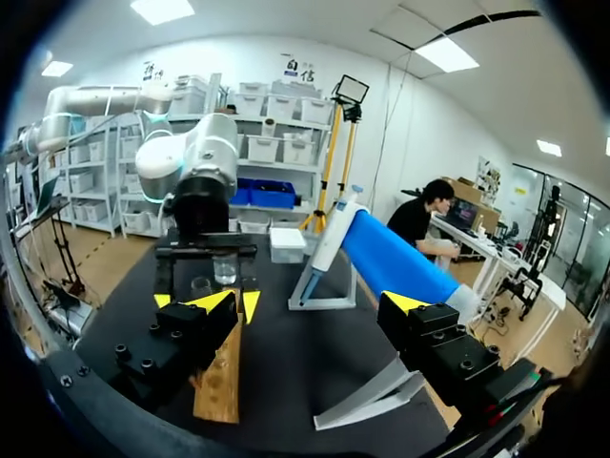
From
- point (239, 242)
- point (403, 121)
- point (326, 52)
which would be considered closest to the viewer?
point (239, 242)

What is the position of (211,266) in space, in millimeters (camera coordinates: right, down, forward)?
(-286, 128, 530)

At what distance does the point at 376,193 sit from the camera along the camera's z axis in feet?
8.69

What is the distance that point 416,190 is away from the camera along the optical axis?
7.303 feet

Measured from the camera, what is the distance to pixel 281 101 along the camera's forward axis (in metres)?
1.61

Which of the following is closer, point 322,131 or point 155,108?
point 155,108

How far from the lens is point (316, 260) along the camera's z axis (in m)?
0.32

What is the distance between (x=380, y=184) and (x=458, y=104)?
2.25 m

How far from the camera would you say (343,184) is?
6.737 feet

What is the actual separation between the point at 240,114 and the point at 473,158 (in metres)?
3.94

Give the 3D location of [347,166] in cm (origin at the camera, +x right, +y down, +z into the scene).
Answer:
(40.1, -58.8, 202.4)

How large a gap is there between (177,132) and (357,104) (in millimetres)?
2015

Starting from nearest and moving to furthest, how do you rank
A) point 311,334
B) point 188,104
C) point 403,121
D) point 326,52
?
1. point 311,334
2. point 188,104
3. point 326,52
4. point 403,121

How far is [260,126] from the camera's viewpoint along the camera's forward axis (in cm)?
201.9

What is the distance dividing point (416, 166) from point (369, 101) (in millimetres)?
1181

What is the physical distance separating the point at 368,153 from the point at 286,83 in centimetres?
134.9

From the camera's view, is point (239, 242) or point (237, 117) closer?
point (239, 242)

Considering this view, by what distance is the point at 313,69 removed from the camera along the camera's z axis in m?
1.91

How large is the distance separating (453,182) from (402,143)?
1.03 m

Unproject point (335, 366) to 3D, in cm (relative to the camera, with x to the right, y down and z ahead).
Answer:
(4.9, 26.3, 29.7)

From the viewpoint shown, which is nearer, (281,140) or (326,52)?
(281,140)

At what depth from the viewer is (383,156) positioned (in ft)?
8.12

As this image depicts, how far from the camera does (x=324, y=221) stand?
190.7 cm
